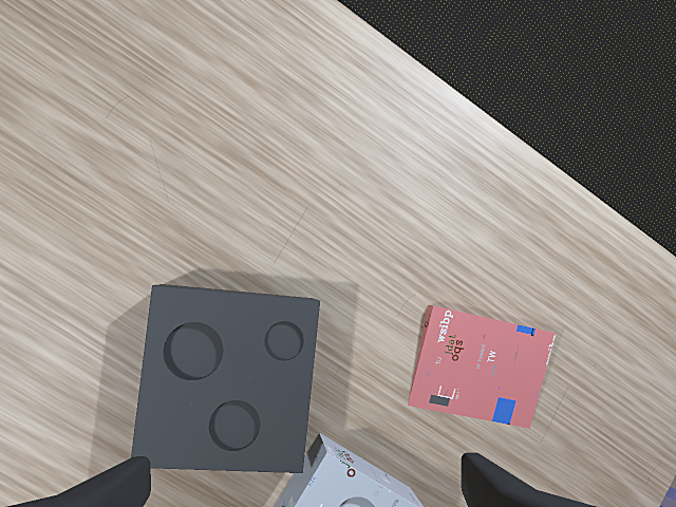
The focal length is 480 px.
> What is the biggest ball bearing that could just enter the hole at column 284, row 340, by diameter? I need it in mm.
31 millimeters.
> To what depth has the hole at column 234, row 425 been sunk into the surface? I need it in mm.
5 millimeters.
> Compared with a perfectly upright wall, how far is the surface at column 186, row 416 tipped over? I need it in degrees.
90°.
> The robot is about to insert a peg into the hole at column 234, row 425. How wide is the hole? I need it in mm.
38 millimeters.
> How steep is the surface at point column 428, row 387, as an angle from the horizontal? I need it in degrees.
8°.
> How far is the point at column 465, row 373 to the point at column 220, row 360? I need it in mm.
219 millimeters.
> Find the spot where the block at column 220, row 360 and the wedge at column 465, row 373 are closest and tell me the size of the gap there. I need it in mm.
95 millimeters.
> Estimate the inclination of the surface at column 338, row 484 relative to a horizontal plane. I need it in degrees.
0°.
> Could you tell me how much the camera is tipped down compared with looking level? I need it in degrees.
80°.
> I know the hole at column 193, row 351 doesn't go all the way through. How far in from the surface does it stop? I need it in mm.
6 millimeters.
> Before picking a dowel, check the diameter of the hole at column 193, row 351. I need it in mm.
44 millimeters.
